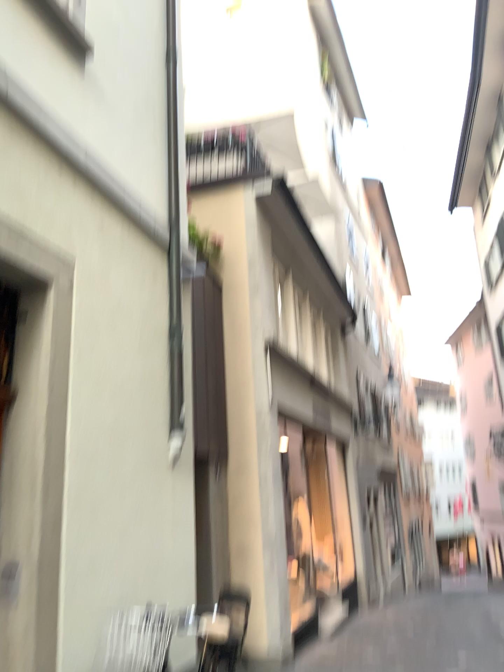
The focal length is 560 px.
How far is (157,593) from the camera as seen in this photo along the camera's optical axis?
3.80 metres

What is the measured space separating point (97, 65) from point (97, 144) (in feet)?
2.10

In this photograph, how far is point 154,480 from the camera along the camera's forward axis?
4.01m

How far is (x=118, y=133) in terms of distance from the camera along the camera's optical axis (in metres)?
4.22

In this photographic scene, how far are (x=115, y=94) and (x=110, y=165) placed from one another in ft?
2.12

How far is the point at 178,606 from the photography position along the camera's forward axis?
4.07m

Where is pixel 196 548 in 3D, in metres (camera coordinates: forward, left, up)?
(4.42, 0.44, -1.69)

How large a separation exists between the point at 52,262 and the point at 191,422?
2.00m

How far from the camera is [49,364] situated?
308 centimetres

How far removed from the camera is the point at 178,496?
4355 mm

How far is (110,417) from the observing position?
3529 millimetres

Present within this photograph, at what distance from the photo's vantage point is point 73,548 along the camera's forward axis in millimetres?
2986

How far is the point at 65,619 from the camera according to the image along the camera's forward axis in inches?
111

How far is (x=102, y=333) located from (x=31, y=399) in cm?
71

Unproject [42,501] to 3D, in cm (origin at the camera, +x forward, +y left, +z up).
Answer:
(286, 107, -85)

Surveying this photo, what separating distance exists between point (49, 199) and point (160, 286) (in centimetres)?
153

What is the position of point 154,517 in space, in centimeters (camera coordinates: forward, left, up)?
(392, 68, -128)
